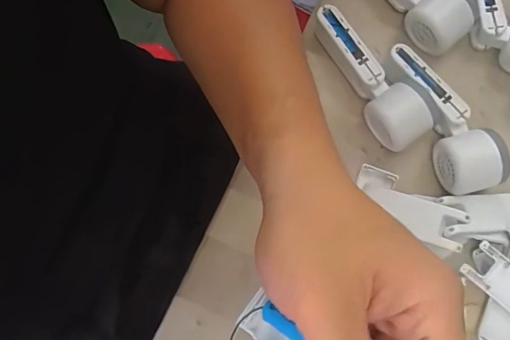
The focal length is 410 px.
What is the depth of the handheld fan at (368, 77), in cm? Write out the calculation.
Opposite edges: (318, 8), (415, 141)
Real size ≈ 17.0 cm
Apparent size = √((415 − 318)² + (141 − 8)²) = 165 px
Depth = focal length × real size ÷ apparent size = 410 × 17.0 ÷ 165 = 42.2 cm
